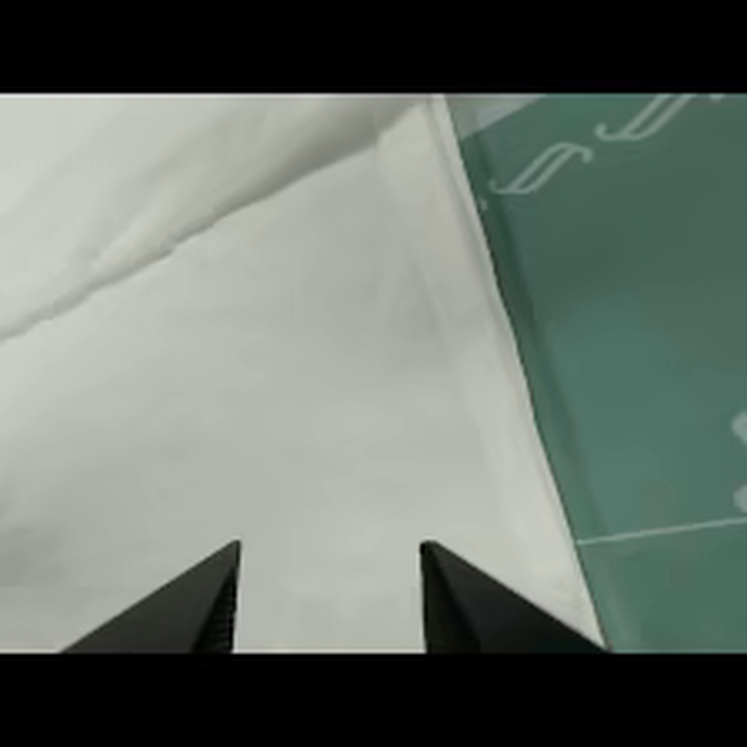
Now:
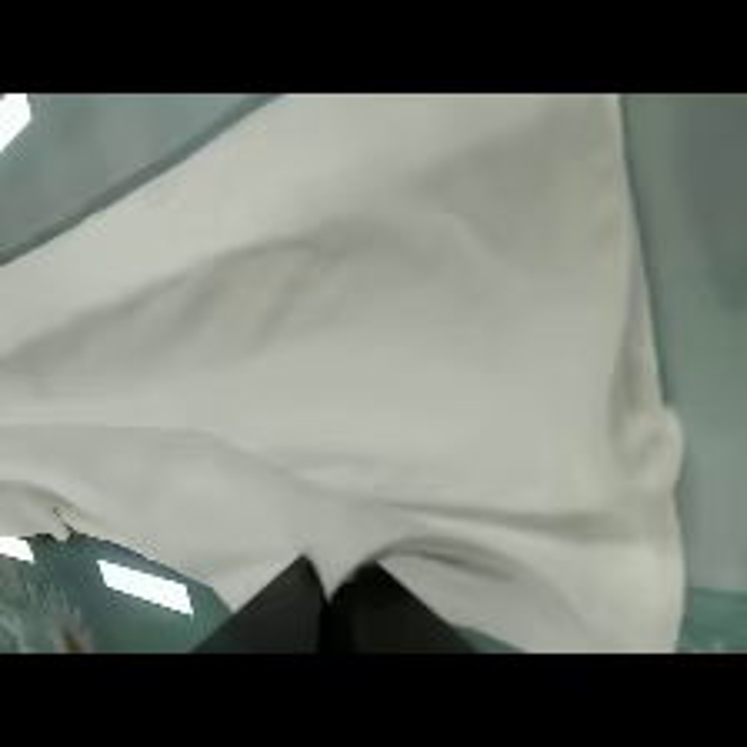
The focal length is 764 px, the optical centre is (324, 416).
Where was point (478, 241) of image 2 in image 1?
out of view
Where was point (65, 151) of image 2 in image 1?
out of view
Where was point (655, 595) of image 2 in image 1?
[447, 179]
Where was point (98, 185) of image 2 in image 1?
out of view
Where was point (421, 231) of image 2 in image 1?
out of view
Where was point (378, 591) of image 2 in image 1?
on the gripper
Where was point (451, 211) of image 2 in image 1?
out of view
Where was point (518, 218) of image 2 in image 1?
out of view
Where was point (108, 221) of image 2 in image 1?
out of view
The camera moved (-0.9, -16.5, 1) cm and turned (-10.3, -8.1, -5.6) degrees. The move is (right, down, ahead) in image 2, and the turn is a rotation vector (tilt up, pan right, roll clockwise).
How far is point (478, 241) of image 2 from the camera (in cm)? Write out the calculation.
In image 1: out of view, so can't triangulate
Estimated depth ≈ 22.5 cm
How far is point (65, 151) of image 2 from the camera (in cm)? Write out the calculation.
In image 1: out of view, so can't triangulate
Estimated depth ≈ 38.5 cm
